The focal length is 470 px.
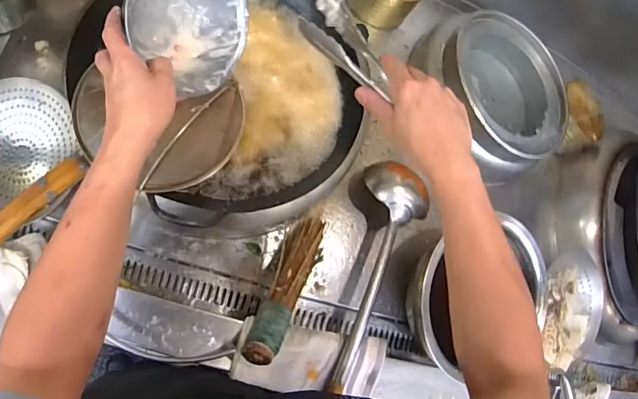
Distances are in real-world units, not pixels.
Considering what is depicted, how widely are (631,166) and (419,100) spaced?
2.985 feet

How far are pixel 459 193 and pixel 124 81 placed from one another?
0.33 meters

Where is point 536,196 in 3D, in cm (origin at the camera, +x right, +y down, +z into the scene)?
(54.3, -0.3, 107.9)

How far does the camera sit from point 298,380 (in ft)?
2.26

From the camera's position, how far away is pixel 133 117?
387mm

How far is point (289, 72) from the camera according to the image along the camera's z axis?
2.387 feet

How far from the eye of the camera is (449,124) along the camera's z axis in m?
0.45

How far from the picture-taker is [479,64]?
96.6 centimetres

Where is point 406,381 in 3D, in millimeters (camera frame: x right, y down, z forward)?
(168, 317, 790)

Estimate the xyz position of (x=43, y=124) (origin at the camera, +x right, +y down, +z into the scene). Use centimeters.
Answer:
(-44.3, -12.4, 66.8)

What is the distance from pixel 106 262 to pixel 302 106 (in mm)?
437

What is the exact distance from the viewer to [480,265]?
421 mm

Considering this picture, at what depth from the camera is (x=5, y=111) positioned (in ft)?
2.07

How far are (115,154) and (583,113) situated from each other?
1097mm

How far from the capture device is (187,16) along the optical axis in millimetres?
543

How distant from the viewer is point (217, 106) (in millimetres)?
619

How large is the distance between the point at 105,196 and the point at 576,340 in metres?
1.00
